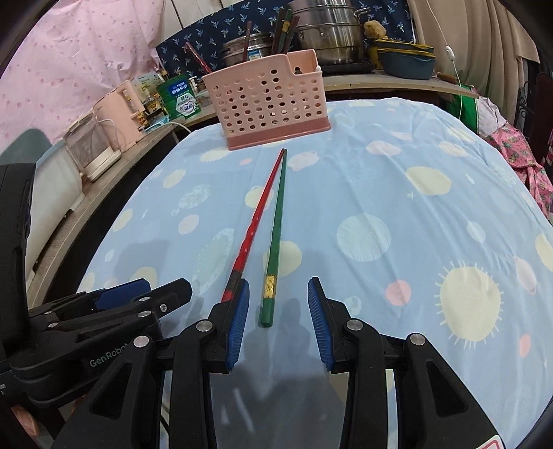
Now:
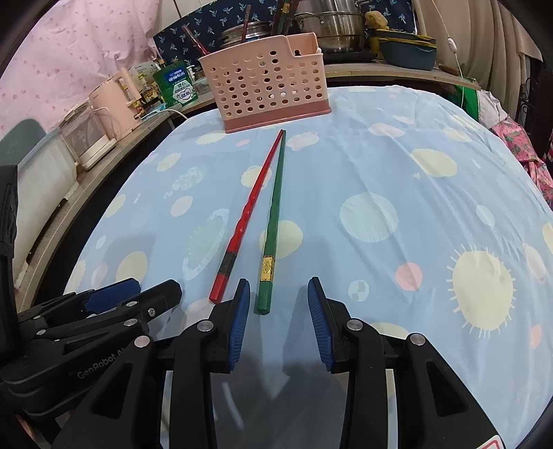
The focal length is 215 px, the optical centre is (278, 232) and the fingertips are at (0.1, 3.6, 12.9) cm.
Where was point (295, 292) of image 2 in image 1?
[295, 307]
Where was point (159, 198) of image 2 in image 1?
[166, 215]
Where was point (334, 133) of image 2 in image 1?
[333, 152]
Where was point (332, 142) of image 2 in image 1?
[331, 161]
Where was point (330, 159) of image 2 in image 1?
[328, 179]
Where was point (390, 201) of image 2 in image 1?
[384, 221]
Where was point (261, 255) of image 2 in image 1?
[264, 274]
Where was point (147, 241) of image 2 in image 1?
[156, 257]
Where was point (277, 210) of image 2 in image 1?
[278, 231]
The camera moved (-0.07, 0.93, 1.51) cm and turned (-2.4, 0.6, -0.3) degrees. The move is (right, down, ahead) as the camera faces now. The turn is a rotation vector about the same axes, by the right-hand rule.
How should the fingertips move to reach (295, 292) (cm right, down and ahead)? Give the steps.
Match in image 1: (295, 307)
Lens distortion: small
With the camera's turn undone = (295, 307) rotated by (2.4, -0.6, 0.3) degrees = (292, 297)
Parallax in y = 297 - 292 = 5 px, too small to triangulate
Depth: about 13.1 cm
Right of the camera: about 1.1 cm
Down from the camera: about 3.8 cm
From the fingertips = (right, down, depth) - fingertips = (1.1, 3.8, 13.1) - (0.1, 3.6, 12.9) = (1.0, 0.2, 0.2) cm
Would the fingertips close on that exact spot? yes
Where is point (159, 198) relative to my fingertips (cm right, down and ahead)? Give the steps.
Match in image 1: (166, 215)
Lens distortion: too large to triangulate
Depth: about 24.8 cm
Right of the camera: about -15.5 cm
Down from the camera: about -4.5 cm
From the fingertips = (right, down, depth) - fingertips = (-15.5, -4.5, 24.8) - (0.1, 3.6, 12.9) = (-15.6, -8.1, 11.9) cm
Would the fingertips close on that exact spot? no
